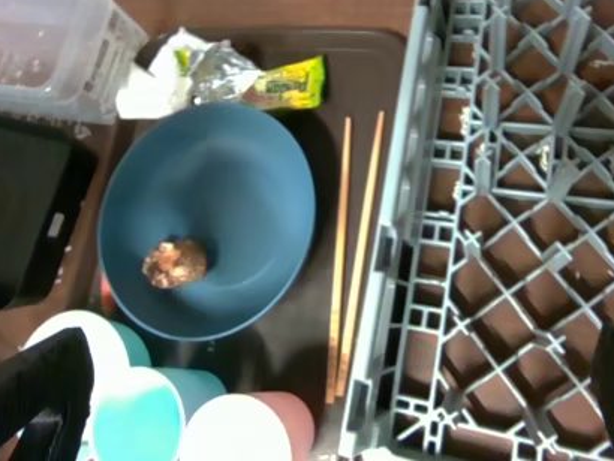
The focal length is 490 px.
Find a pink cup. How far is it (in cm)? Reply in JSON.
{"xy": [268, 415], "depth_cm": 31.2}
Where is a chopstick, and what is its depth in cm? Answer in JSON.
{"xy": [345, 156], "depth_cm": 43.1}
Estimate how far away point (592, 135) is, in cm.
37.2
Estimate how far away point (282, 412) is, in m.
0.325
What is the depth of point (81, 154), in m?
0.488
